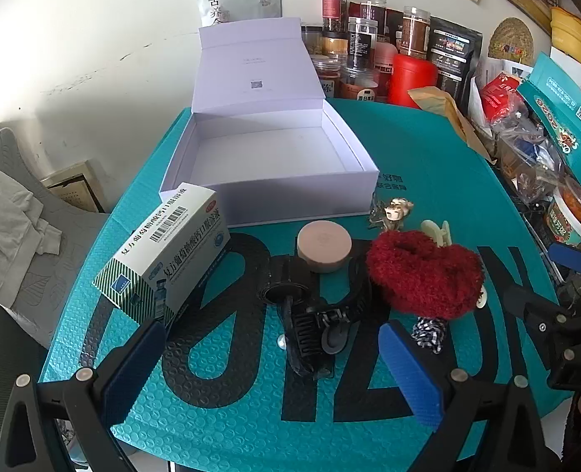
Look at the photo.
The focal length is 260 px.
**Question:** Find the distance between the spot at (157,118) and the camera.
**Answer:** The spot at (157,118) sits about 59.7cm away.

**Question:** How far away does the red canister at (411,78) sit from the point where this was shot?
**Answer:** Maybe 41.1cm.

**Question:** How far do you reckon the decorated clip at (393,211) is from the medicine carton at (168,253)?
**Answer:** Straight line: 20.2cm.

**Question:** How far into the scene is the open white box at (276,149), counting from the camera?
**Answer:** Around 38.0cm.

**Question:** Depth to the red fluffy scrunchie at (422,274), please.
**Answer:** 17.1cm.

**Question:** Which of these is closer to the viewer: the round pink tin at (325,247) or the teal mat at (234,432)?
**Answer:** That's the teal mat.

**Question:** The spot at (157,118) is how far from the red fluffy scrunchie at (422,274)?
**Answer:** Roughly 72.9cm.

